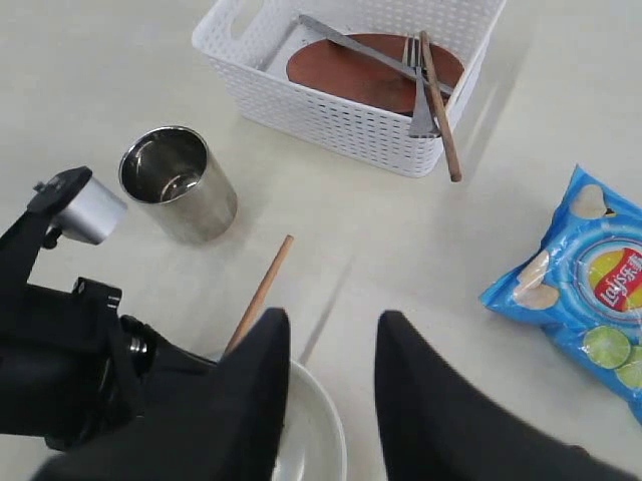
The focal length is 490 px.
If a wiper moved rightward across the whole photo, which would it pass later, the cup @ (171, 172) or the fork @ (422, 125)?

the fork

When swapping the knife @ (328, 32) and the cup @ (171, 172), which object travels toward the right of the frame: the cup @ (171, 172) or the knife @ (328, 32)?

the cup

